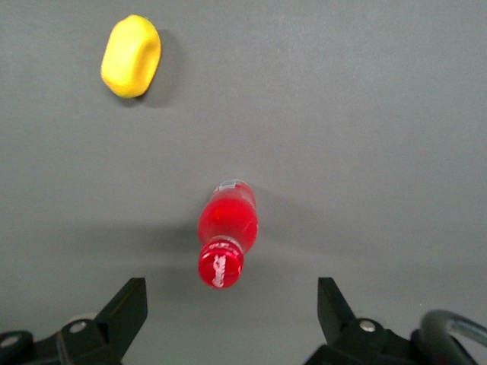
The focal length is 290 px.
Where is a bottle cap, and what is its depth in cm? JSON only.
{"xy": [222, 255], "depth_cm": 17.0}
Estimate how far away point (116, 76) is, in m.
0.286
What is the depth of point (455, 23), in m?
0.329
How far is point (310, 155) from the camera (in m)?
0.348
